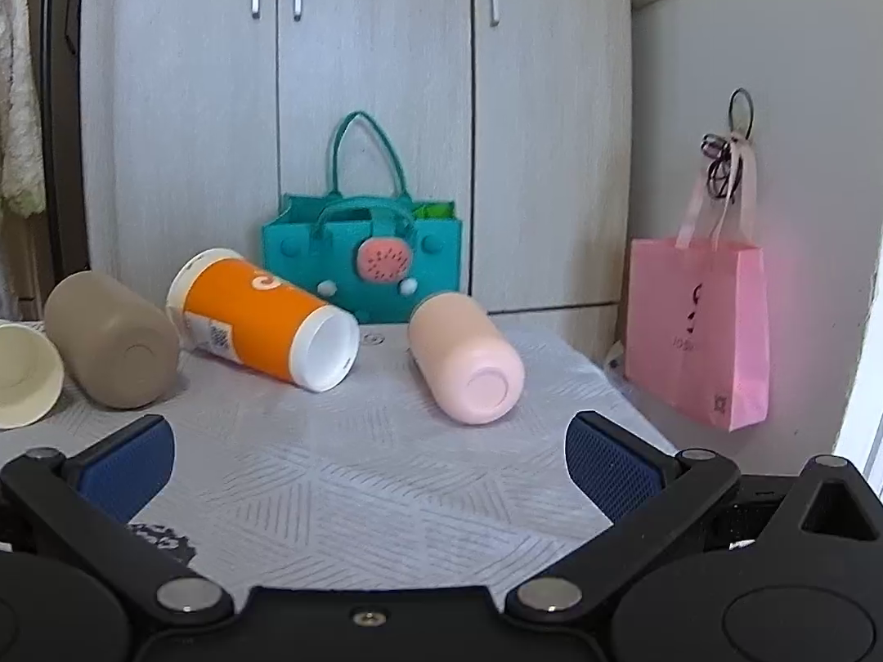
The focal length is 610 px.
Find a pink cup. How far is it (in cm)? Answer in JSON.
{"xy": [467, 360], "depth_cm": 35.2}
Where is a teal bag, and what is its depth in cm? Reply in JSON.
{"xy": [365, 256], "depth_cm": 84.3}
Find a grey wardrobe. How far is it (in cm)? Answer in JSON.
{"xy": [352, 39], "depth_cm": 97.3}
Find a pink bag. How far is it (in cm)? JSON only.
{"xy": [700, 337], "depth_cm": 79.5}
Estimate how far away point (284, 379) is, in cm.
41.2
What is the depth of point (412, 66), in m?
1.00
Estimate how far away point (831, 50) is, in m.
0.56
